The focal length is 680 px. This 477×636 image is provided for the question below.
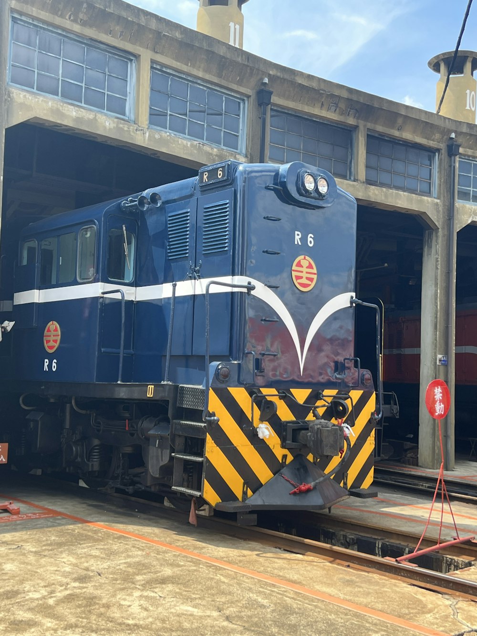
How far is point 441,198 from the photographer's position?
45.4 ft

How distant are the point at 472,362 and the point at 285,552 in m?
11.8

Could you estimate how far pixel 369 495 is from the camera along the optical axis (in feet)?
23.7

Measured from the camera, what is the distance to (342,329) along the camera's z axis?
7707mm

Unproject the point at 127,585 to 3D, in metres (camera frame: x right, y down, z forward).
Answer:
(-0.78, 1.87, 4.78)

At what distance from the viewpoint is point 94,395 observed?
7.55 meters

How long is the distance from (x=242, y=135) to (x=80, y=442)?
558 centimetres

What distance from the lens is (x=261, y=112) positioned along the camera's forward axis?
1116cm

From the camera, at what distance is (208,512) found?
21.9 ft

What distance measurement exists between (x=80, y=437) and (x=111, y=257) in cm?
226

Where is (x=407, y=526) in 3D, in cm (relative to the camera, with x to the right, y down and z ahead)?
(186, 230, 751)

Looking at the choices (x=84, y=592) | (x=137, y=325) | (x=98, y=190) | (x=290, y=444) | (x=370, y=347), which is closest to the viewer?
(x=84, y=592)

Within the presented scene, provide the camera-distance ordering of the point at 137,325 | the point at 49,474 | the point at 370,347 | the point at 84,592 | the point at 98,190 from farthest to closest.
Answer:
the point at 370,347
the point at 98,190
the point at 49,474
the point at 137,325
the point at 84,592

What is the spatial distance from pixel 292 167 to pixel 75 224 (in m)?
2.78

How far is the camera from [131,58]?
31.9 feet

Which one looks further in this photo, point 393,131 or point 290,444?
point 393,131

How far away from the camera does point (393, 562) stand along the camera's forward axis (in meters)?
5.61

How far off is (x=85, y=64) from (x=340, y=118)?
4.95 metres

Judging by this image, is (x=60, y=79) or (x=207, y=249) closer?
(x=207, y=249)

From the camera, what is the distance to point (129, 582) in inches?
191

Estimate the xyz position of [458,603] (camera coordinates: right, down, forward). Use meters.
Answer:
(1.57, 2.04, 4.89)

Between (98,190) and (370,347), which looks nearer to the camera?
(98,190)

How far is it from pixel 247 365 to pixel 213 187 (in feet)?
6.34
